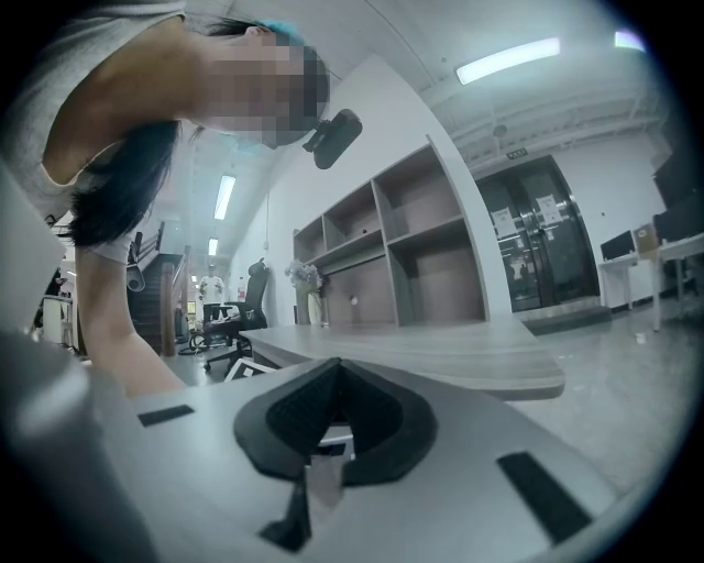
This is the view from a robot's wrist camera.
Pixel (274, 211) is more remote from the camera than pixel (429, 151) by 1.3m.
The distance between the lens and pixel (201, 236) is 3.2m.
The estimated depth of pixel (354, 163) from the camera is 0.8m.
